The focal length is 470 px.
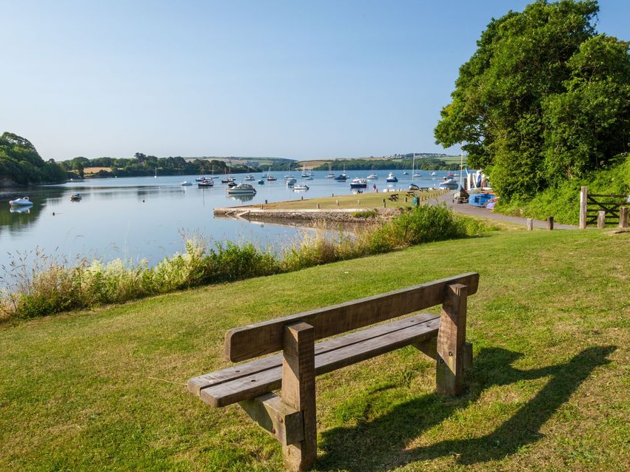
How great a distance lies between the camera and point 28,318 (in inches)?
334

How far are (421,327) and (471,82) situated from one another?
105ft

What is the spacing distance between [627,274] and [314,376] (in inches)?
247

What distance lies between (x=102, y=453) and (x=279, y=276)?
24.2ft

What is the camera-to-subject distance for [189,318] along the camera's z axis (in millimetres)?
7247

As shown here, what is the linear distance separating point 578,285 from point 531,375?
3383 mm

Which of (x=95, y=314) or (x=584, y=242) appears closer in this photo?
(x=95, y=314)

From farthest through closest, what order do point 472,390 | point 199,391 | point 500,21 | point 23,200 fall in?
1. point 23,200
2. point 500,21
3. point 472,390
4. point 199,391

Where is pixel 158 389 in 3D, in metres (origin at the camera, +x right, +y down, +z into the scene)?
(-1.51, 1.49, 4.56)

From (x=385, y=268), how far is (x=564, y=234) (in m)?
5.59

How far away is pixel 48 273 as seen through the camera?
29.8ft

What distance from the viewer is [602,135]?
948 inches

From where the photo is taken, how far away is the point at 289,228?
43418 mm

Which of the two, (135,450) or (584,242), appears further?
(584,242)

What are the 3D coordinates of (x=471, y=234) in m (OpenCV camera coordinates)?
(5.80, -0.04, 17.40)

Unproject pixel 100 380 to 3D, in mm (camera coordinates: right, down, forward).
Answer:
(-2223, 1498, 4888)

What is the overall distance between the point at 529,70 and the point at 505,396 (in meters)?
27.6

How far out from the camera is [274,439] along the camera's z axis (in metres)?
3.53

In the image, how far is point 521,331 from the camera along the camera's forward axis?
207 inches

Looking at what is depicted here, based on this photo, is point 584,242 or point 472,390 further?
point 584,242

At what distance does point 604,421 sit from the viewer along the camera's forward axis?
132 inches

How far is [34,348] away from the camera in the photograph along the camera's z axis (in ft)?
20.4

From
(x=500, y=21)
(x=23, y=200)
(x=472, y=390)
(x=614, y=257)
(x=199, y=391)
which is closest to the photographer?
(x=199, y=391)
